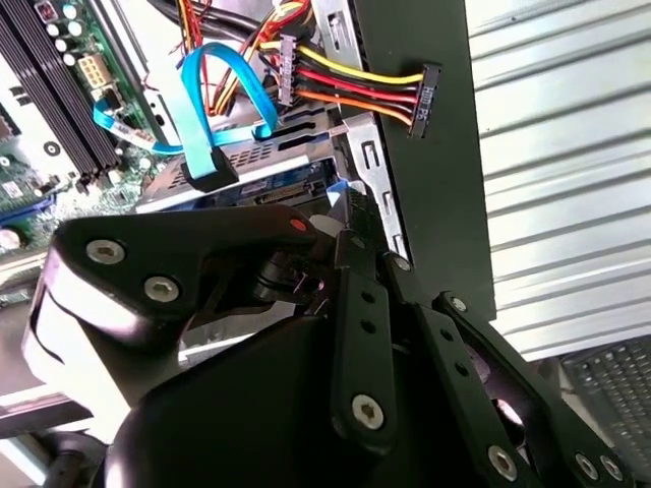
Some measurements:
- lens-to-black connector at (422, 98) distance: 132 mm.
- depth to the spot at (69, 275): 67 mm.
- Euclidean the black connector at (422, 98)–the spot at (118, 127): 203 mm.
- the spot at (118, 127) observed depth: 251 mm.
